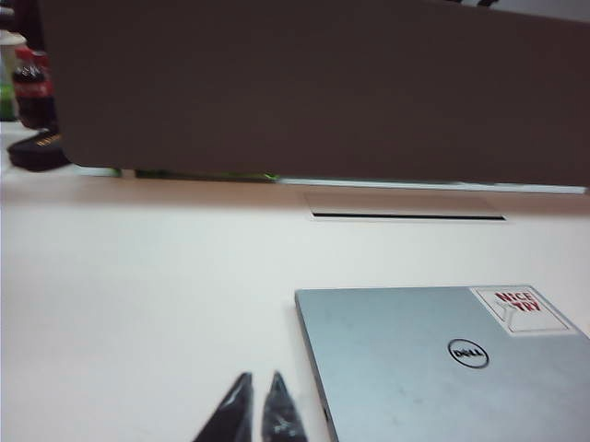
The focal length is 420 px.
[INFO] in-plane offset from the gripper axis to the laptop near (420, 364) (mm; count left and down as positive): -124, 245
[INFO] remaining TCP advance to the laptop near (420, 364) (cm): 23.2
